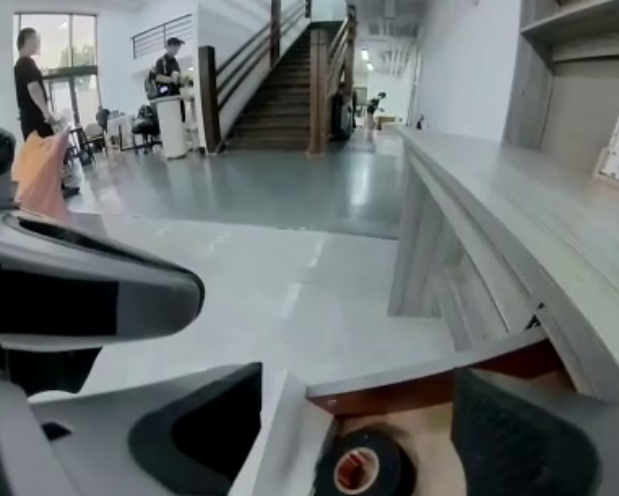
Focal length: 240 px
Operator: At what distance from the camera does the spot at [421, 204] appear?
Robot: 68.3cm
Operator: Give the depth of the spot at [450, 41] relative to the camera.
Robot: 151.7cm
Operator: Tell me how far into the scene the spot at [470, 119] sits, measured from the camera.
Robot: 119.7cm
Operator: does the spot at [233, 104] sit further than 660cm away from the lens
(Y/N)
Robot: N
